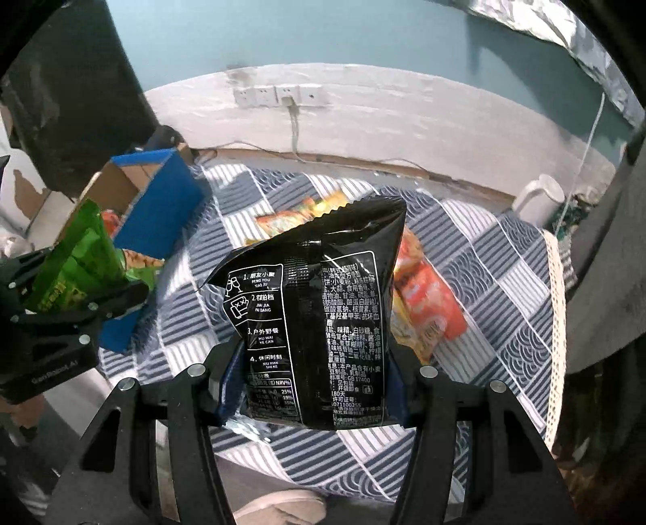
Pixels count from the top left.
### 1500 mm: is point (291, 94) farther than that from the camera? (Y/N)
N.

### 50 mm: is point (319, 425) farther than that from the camera? (Y/N)
Y.

### 400 mm: is point (348, 168) farther than that from the camera? (Y/N)
Y.

### 400 mm: is point (272, 94) farther than that from the camera? (Y/N)
Y.

### 80 mm: is point (111, 265) farther than that from the camera? (Y/N)
Y.

